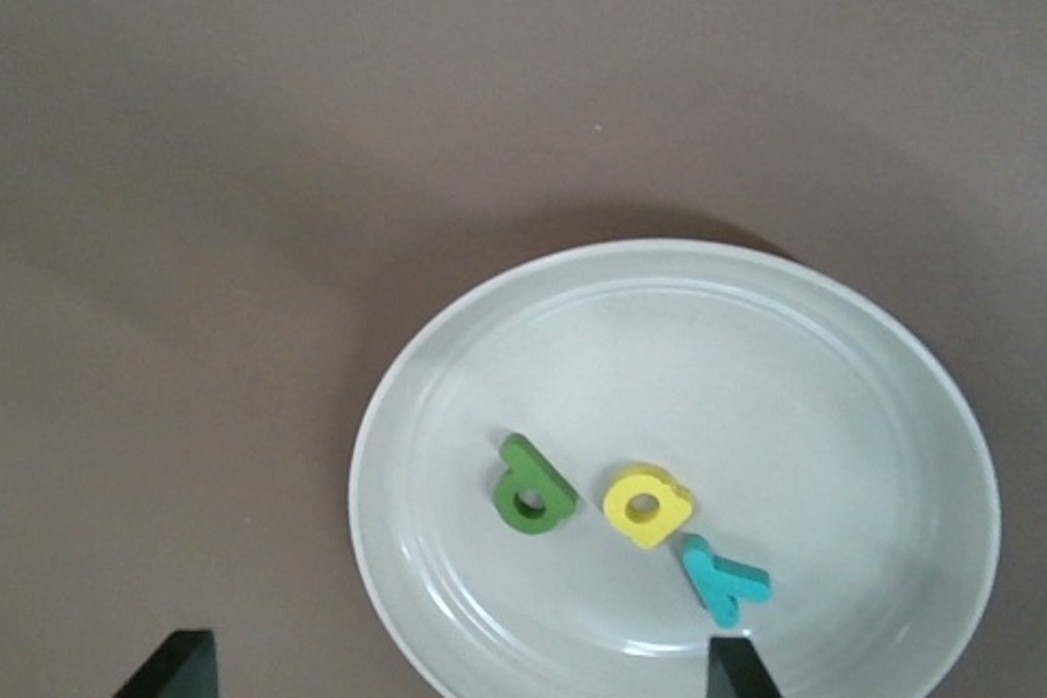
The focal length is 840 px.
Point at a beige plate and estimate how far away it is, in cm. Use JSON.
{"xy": [908, 371], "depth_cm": 23.2}
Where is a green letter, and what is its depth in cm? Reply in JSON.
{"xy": [531, 487], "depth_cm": 27.5}
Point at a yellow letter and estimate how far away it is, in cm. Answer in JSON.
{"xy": [647, 505], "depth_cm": 27.6}
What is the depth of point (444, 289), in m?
0.27
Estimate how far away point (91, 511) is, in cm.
32.8
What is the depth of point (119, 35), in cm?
25.7
